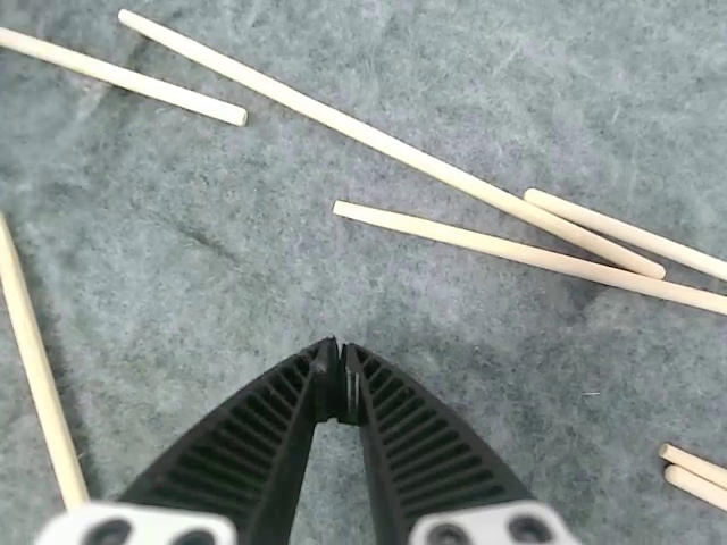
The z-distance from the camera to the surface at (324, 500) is 14.4 cm.
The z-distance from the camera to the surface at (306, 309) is 15.6 cm.
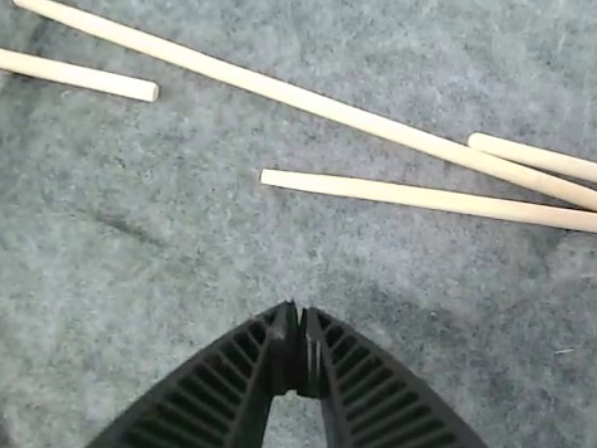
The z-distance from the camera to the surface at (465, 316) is 15.7 cm.
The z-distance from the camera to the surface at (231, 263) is 16.2 cm.
